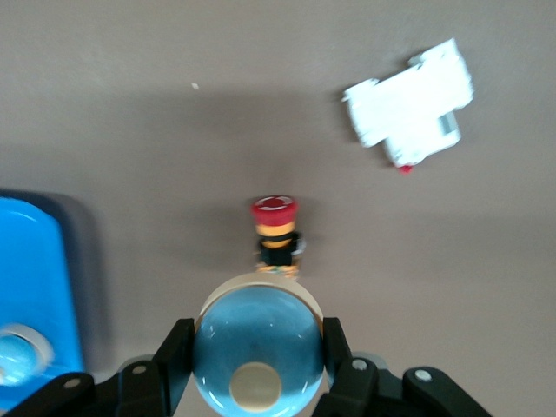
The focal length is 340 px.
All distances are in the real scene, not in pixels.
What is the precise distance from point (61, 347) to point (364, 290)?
13.79 inches

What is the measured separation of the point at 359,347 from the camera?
0.34 meters

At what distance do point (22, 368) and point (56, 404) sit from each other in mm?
362

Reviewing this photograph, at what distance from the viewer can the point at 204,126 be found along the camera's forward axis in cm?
28.5

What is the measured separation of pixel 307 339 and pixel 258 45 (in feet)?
0.72

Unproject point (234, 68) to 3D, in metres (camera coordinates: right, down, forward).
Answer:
(-0.036, -0.113, 0.267)

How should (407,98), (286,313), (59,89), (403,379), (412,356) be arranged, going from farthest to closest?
1. (412,356)
2. (59,89)
3. (407,98)
4. (286,313)
5. (403,379)

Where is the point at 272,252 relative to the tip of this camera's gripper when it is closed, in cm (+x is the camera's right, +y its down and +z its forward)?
(0.4, -2.4, 12.2)

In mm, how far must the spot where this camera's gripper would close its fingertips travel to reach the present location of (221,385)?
38

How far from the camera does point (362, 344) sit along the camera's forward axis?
0.34 m

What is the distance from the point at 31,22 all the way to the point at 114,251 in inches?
8.22

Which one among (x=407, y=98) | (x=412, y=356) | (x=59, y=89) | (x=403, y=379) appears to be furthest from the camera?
(x=412, y=356)

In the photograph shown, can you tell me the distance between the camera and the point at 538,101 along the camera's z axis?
0.821 ft

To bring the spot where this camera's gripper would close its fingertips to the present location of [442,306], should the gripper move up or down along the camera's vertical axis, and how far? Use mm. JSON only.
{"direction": "down", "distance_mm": 31}

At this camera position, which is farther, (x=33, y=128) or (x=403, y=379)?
(x=33, y=128)

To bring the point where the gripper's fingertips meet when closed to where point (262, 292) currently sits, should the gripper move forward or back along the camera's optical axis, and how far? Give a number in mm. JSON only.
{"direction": "back", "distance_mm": 20}

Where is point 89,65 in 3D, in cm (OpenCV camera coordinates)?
(-15.9, -12.1, 27.9)

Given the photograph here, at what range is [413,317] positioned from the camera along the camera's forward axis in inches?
12.68

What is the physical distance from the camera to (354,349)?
0.34 metres

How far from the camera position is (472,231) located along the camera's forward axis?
288 millimetres

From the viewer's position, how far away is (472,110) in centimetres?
25.7

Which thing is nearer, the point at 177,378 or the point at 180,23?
the point at 177,378

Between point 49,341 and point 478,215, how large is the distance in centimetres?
47.1

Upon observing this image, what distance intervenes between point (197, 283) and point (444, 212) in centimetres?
24.0

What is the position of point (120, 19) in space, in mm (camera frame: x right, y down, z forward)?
(-127, -152, 265)

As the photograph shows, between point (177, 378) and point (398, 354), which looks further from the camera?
point (398, 354)

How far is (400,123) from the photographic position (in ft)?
0.77
